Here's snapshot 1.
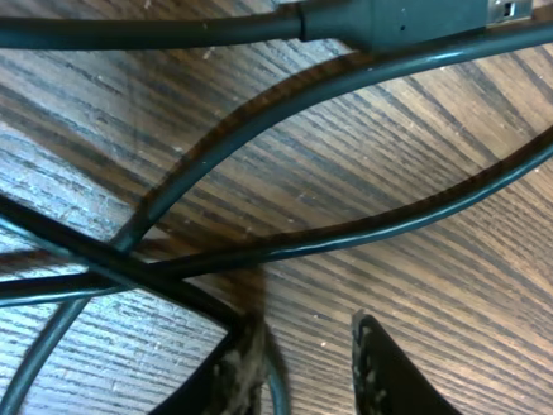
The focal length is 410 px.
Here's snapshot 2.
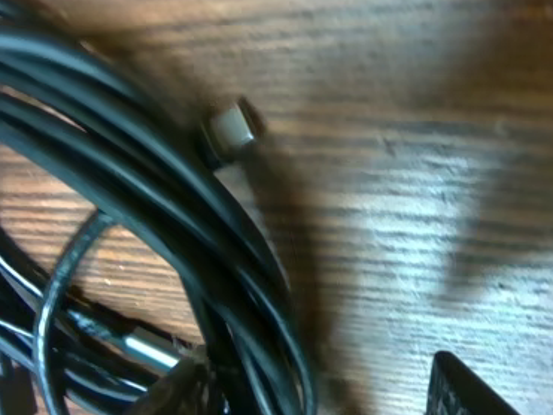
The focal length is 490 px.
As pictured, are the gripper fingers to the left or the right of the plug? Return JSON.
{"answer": "right"}
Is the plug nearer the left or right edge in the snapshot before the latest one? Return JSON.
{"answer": "right"}
